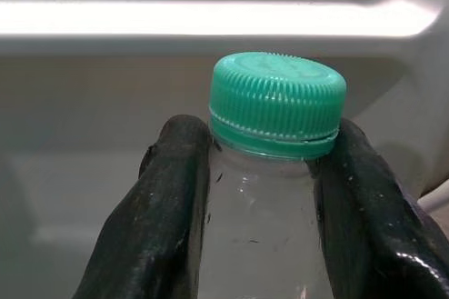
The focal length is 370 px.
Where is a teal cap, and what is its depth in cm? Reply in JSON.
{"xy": [275, 103], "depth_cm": 7.4}
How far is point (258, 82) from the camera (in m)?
0.075
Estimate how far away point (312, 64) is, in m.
0.099
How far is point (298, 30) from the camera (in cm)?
12.1
